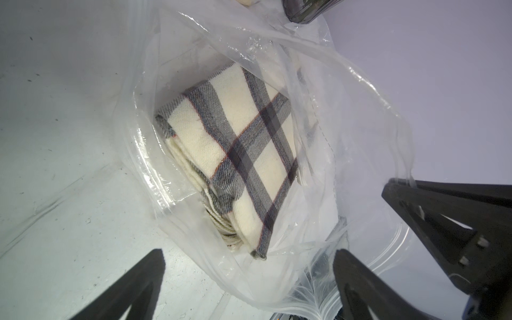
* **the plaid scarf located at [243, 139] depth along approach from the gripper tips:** 0.20 metres
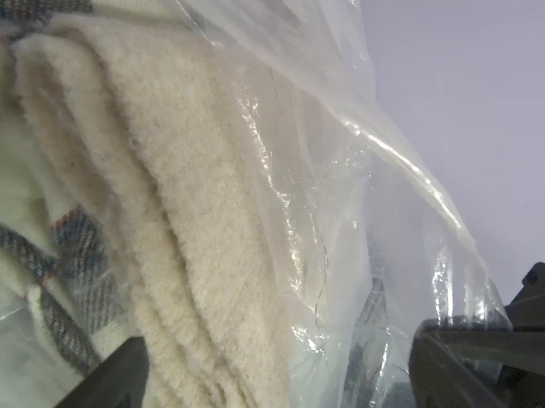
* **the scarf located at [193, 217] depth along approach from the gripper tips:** 0.07 metres
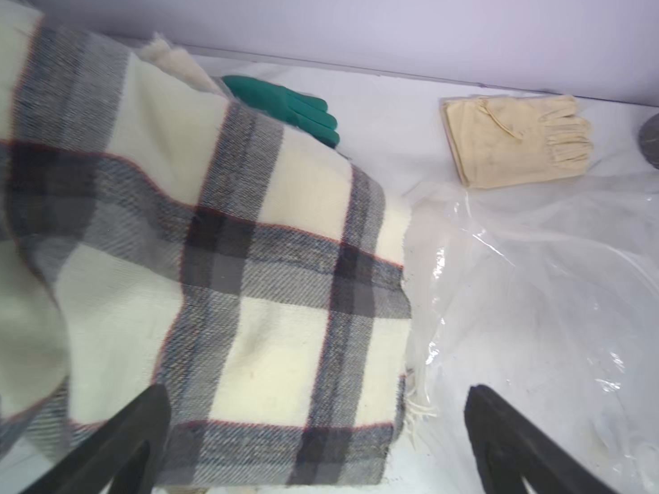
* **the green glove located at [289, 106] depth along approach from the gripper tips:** 0.37 metres
